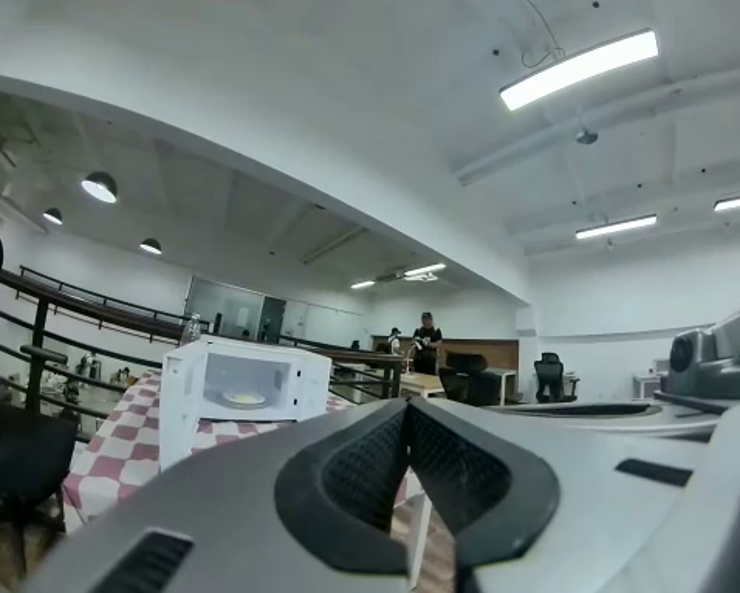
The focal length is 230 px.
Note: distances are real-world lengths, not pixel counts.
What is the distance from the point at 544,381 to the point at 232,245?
7.015 m

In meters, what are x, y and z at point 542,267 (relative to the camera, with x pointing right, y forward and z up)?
(3.607, 4.087, 0.583)

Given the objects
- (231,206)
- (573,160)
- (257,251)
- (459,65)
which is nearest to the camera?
(459,65)

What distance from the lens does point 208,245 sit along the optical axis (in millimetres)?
5107

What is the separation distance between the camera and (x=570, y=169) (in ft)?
7.073

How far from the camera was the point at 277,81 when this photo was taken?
1.521 metres

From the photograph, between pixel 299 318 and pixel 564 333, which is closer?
pixel 564 333

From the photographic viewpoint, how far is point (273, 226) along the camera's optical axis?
16.620ft

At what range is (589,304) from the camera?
10.707 ft

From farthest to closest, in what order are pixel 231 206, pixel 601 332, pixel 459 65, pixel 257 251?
pixel 257 251, pixel 231 206, pixel 601 332, pixel 459 65

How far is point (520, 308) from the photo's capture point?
4259 millimetres

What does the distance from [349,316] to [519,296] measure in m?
4.260

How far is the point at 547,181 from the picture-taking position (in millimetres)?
2552

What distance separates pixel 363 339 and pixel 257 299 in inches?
114.86

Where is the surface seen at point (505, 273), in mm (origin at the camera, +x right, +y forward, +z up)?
(2261, 3494, 372)

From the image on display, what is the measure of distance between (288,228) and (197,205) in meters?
2.197

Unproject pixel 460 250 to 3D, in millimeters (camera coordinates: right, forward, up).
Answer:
(1131, 2740, 581)

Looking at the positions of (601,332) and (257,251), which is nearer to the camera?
(601,332)

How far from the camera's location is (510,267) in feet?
12.031

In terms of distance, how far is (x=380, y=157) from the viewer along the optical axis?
2119 mm

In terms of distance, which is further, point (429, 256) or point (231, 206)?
point (231, 206)

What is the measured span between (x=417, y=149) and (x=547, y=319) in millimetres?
4017

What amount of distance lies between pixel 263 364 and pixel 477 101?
3.032 meters
